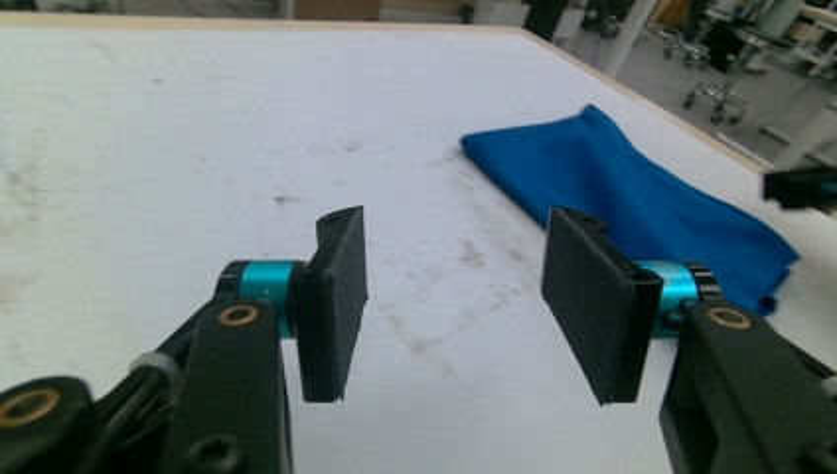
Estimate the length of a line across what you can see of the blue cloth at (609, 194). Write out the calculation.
Actual size: about 22.1 cm
Edges: (515, 129), (773, 307)
Apparent size = sqrt((773 - 515)^2 + (307 - 129)^2) = 313 px
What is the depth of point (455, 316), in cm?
21.9
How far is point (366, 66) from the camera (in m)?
0.417
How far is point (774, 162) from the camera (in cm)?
243.6
